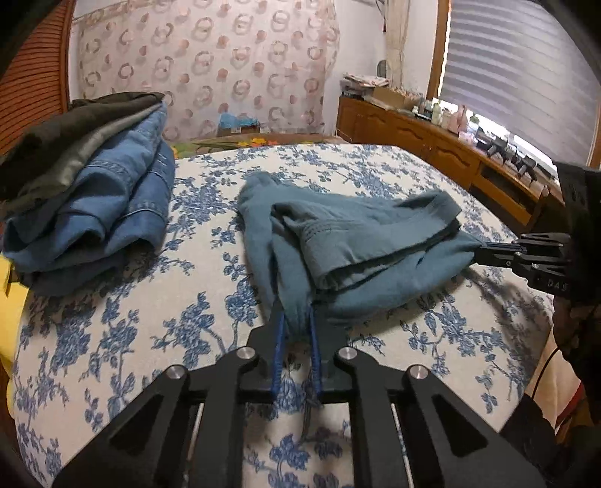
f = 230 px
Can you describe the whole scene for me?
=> A robot's dark gripper with blue inner edges is over a surface covered in white fabric with blue flowers, where a teal garment lies crumpled. A stack of folded clothes, including denim, sits to the left, and another robot gripper reaches in from the right. Behind them are a patterned pink curtain, a long wooden cabinet with small items on it, and a window with a striped blind.
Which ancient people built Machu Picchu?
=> Machu Picchu was built by the Inca.
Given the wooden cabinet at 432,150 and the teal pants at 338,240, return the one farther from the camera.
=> The wooden cabinet is further away.
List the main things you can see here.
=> Teal garment, folded clothes, floral fabric, two grippers, wooden cabinet, curtain, window blind
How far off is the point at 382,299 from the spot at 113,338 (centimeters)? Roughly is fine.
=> Straight line: 19 centimetres.
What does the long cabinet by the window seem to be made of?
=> It seems to be made of brown wood.
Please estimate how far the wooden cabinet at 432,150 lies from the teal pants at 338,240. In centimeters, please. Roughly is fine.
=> I get 151 centimetres.
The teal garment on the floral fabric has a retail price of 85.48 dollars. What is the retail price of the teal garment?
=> 85.48 dollars
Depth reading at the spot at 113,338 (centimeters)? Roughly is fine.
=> Roughly 11 centimetres.
